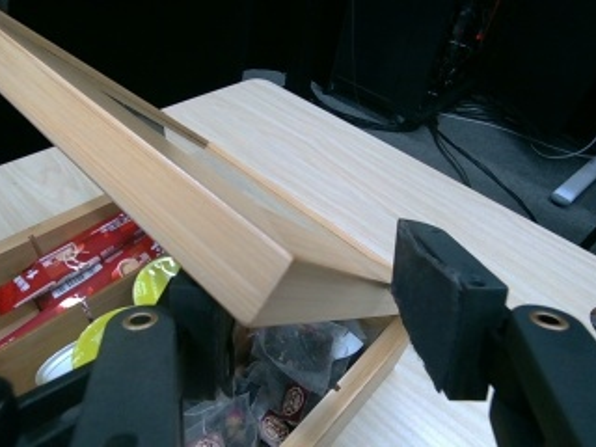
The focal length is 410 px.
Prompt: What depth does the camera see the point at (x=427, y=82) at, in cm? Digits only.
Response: 165.4

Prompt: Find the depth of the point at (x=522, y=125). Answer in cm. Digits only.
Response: 196.6

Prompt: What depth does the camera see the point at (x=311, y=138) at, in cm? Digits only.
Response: 52.8

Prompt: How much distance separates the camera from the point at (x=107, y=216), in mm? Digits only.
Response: 297

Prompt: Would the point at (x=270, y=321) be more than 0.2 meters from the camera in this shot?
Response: no

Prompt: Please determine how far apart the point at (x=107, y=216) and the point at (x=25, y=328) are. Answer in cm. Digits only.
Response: 9.7

